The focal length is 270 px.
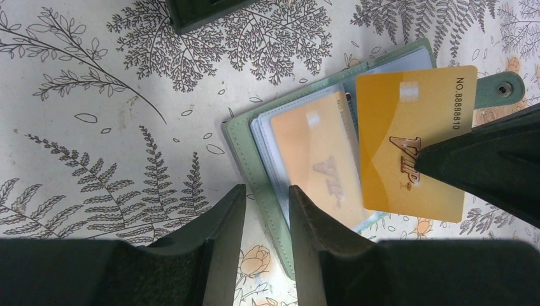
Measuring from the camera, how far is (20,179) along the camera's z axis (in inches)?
4.46

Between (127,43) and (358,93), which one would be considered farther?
(358,93)

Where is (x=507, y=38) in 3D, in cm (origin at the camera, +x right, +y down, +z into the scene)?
(21.1, -10.5, 24.2)

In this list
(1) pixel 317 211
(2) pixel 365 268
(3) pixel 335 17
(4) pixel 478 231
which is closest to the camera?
(2) pixel 365 268

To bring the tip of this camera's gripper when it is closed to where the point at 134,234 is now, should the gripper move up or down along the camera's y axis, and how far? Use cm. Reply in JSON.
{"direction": "down", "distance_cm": 1.9}

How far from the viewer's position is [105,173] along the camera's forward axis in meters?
0.125

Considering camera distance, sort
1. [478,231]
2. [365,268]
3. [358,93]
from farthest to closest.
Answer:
[478,231] → [358,93] → [365,268]

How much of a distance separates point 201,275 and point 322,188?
0.382ft

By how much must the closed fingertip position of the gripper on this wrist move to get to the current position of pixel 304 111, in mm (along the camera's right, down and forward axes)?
(21, -44, 7)

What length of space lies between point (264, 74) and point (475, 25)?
0.644 ft

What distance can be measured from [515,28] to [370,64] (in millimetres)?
177

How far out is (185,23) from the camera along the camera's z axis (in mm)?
106

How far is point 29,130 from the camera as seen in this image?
0.113m

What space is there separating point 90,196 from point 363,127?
14.1 cm

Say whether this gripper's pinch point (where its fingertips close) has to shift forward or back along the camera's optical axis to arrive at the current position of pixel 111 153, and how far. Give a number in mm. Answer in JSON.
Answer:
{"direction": "back", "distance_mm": 24}

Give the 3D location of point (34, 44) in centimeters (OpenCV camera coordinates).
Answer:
(-9.9, -4.6, 11.3)

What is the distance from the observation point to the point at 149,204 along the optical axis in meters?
0.133

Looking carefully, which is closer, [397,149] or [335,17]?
[397,149]

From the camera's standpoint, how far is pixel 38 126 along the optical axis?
0.115 m

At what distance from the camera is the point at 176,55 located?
0.135 metres

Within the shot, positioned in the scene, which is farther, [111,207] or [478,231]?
[478,231]

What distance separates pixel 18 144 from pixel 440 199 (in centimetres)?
20.2

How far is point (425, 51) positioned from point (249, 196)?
160 millimetres

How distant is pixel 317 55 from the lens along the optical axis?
0.166 meters

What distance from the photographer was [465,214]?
0.758 ft

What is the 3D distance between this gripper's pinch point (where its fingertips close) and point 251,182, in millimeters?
10

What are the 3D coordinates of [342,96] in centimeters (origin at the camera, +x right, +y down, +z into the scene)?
(4.3, -3.6, 16.5)
